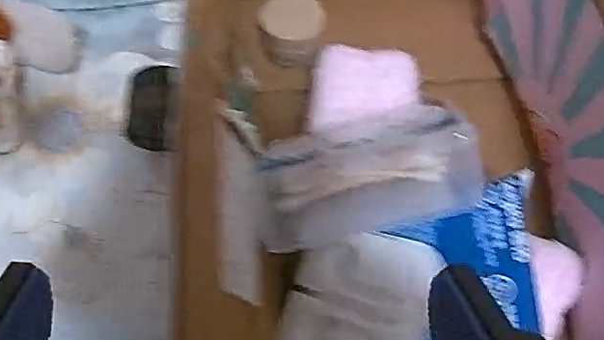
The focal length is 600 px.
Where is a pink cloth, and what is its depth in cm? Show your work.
Pixel: (368, 85)
Opposite edges: (312, 88), (420, 88)
Span in the image = 420 - 312 = 108 px
Physical span ≈ 5.4 cm
Depth = focal length * physical span / span in the image = 600 * 5.4 / 108 = 30.0 cm
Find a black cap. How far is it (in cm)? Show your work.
Pixel: (151, 107)
Opposite edges: (147, 149), (153, 65)
Span in the image = sqrt((153 - 147)^2 + (149 - 65)^2) = 84 px
Physical span ≈ 4.4 cm
Depth = focal length * physical span / span in the image = 600 * 4.4 / 84 = 31.4 cm
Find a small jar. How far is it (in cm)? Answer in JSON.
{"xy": [290, 23], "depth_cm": 31.0}
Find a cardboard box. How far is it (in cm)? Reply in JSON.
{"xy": [216, 232], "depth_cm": 19.3}
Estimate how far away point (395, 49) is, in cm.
31.3
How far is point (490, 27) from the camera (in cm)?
30.3
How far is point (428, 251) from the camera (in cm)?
20.9
